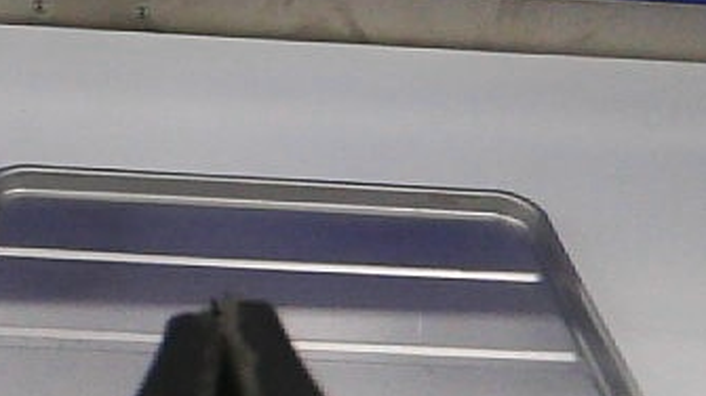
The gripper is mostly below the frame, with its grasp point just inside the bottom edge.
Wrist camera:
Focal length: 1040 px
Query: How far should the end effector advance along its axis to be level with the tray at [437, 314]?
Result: 239 millimeters from the fingertips.
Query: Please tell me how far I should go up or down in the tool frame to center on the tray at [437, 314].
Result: Move 140 millimeters down.
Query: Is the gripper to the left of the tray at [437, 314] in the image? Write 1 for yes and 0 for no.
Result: 1
